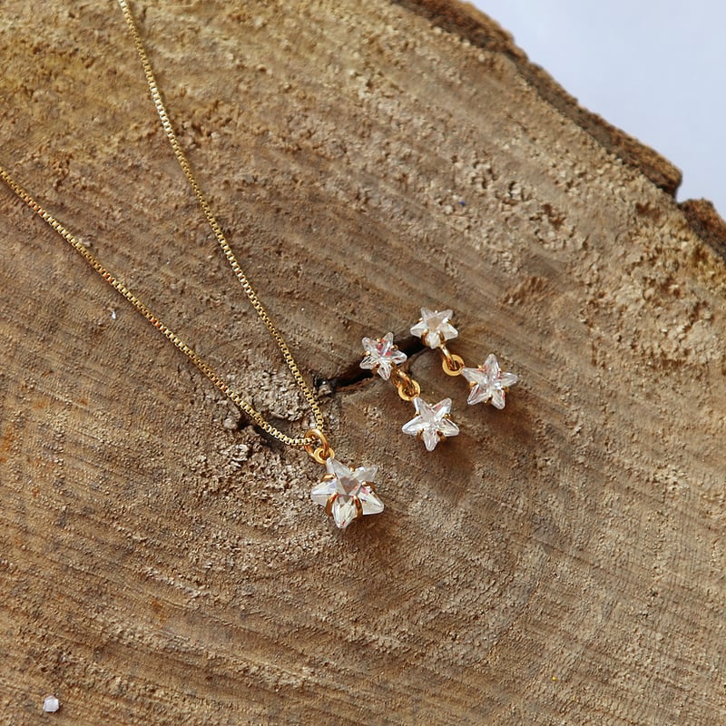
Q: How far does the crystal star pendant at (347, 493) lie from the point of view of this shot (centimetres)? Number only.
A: 14
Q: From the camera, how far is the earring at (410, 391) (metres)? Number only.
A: 0.15
